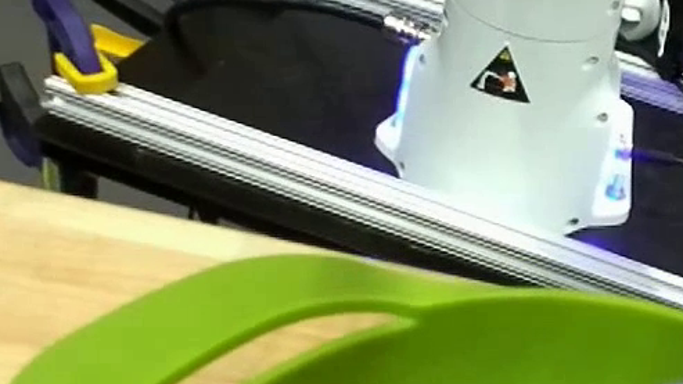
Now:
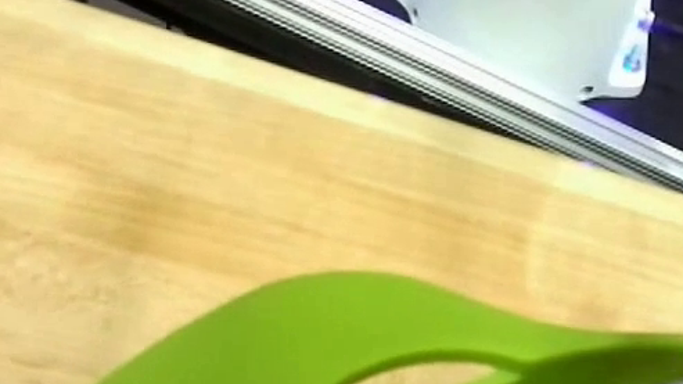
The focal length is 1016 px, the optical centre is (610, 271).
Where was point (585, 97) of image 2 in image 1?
[570, 230]
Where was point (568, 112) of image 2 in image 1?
[554, 246]
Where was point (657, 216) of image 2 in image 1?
hidden
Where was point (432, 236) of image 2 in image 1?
hidden
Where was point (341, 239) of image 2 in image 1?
out of view
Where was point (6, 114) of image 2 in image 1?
out of view
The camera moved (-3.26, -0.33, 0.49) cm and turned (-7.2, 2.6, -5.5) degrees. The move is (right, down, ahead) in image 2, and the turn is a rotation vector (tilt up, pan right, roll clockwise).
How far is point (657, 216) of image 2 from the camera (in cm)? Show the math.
In image 1: hidden, so can't triangulate
Estimated depth ≈ 35.4 cm
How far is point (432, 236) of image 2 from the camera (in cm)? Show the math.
In image 1: hidden, so can't triangulate
Estimated depth ≈ 31.5 cm
